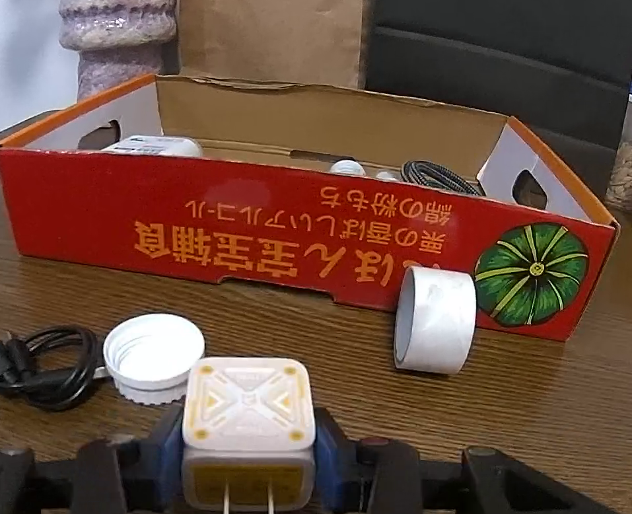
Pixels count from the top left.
Q1. Is the separation between the wooden table near (545,454) and the camera under 0.3 metres?
A1. Yes

Q2. Find out if the white tape roll near (436,320) is farther than 0.5 metres from the camera
A2. No

Q3. The surface at (613,90) is how far from the camera (meters)?
A3. Around 0.390 metres

Q4. Q: distance between the open red cardboard box near (247,249) and the wooden table near (545,454) (meters)?
A4. Around 0.167 metres

Q5. How far into the scene is the open red cardboard box near (247,249), counting from the camera (meters)?
A5. Around 0.240 metres

Q6. How far apart, point to point, are the white cube-shaped plug adapter near (247,411) and the white bottle cap near (153,355) (meters)?
A6. Around 0.073 metres

